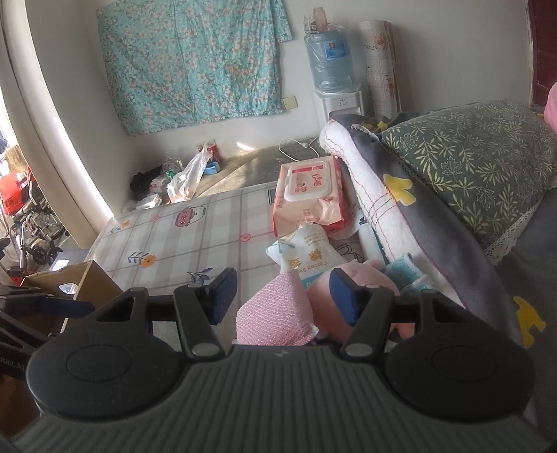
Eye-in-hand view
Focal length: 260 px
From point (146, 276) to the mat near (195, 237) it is 133 millimetres.
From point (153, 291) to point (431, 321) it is 477 millimetres.
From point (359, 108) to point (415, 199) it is 1452 millimetres.
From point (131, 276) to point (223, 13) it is 1694 millimetres.
